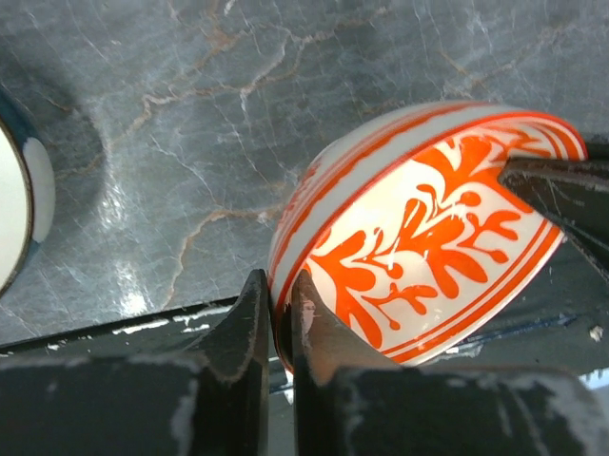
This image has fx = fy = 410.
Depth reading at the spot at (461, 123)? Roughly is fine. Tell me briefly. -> Depth: 109 mm.
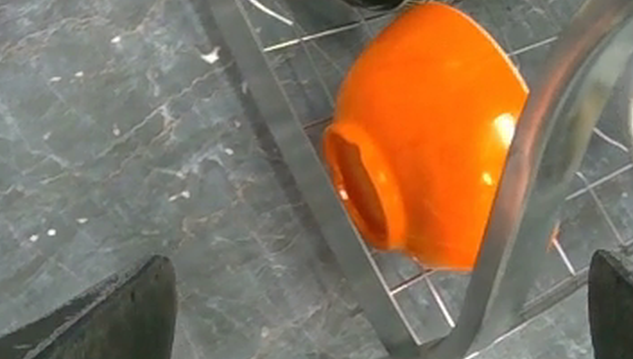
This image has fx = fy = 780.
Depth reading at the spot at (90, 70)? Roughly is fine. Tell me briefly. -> Depth: 377 mm.
